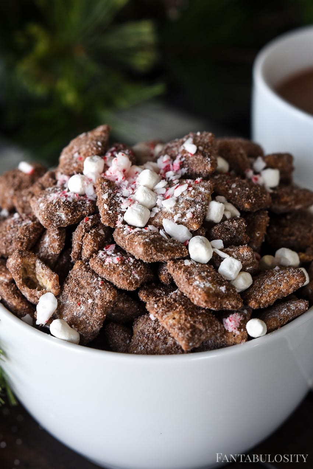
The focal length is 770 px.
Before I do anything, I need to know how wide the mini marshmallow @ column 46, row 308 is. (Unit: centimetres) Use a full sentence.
The mini marshmallow @ column 46, row 308 is approximately 0.6 centimetres in width.
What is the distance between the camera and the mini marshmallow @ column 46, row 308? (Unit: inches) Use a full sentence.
In camera coordinates, the mini marshmallow @ column 46, row 308 has a depth of 9.4 inches.
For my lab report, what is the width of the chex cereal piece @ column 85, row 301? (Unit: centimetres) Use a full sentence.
To fit around the chex cereal piece @ column 85, row 301, the fingers should spread 1.8 centimetres.
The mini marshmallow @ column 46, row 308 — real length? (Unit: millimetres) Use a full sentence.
The true length of the mini marshmallow @ column 46, row 308, not its pixel size, is 10 millimetres.
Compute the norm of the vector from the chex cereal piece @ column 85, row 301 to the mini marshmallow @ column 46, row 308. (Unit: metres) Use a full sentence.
In the real scene, the chex cereal piece @ column 85, row 301 and the mini marshmallow @ column 46, row 308 are separated by 0.012 metres, point to point.
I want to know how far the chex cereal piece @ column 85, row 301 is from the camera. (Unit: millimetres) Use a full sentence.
The chex cereal piece @ column 85, row 301 has a depth from the camera of 239 millimetres.
